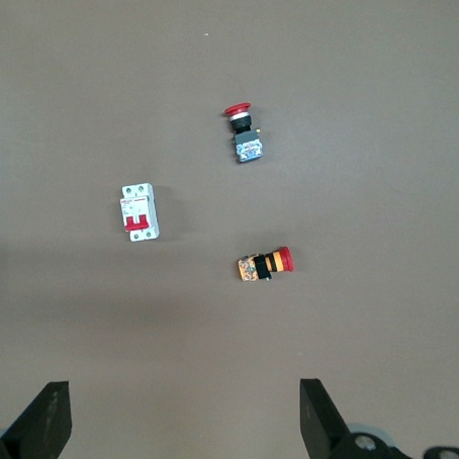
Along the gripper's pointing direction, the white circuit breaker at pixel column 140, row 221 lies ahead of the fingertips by 365 millimetres.
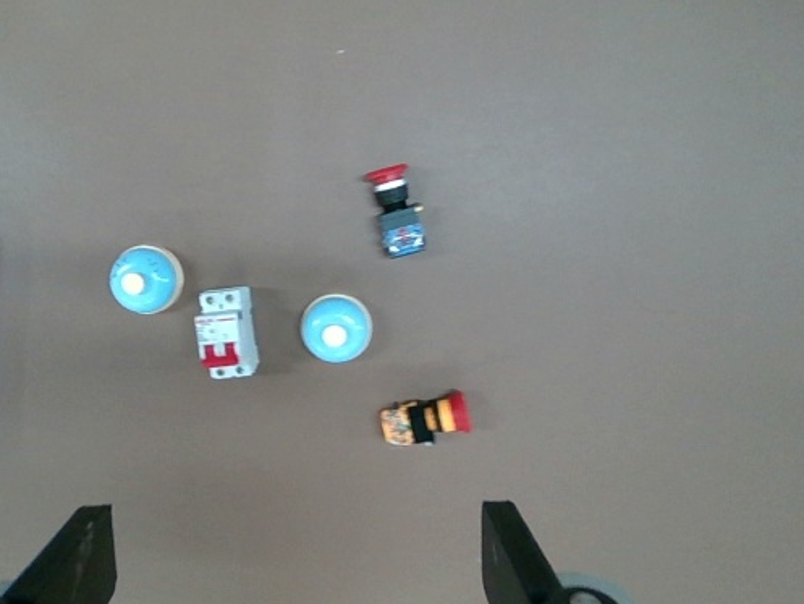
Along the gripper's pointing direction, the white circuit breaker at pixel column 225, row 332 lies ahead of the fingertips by 364 millimetres.
